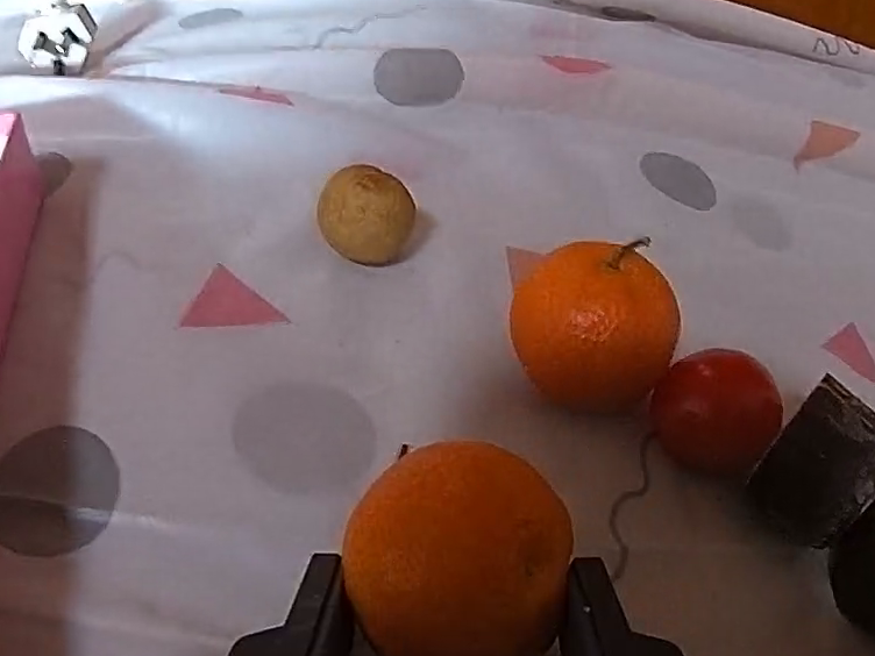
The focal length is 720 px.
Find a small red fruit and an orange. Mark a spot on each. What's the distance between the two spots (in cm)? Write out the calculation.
Small red fruit: at (713, 410), depth ≈ 14.8 cm
Orange: at (461, 541), depth ≈ 10.2 cm
Difference across the image ≈ 5.8 cm
Depth difference = 14.8 - 10.2 = 4.6 cm
Distance = √(difference across the image² + depth difference²) = √(5.8² + 4.6²) = 7.4 cm
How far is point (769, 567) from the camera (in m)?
0.142
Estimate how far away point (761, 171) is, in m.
0.254
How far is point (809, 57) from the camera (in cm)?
34.7
